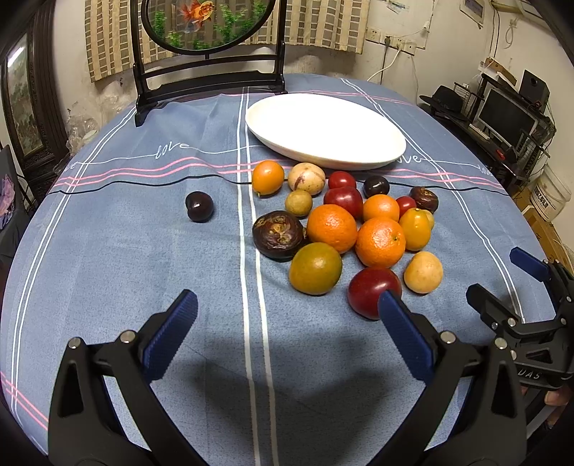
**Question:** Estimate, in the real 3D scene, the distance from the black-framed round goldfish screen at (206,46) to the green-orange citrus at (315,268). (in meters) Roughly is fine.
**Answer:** 0.52 m

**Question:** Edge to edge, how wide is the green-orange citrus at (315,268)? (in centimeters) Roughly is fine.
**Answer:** 4 cm

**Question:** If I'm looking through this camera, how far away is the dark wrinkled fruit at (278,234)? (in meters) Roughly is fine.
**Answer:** 0.18 m

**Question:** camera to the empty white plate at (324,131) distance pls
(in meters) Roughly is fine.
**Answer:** 0.34 m

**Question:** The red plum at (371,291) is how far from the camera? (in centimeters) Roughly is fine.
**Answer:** 14 cm

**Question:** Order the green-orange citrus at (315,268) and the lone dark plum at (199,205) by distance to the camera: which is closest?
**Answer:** The green-orange citrus

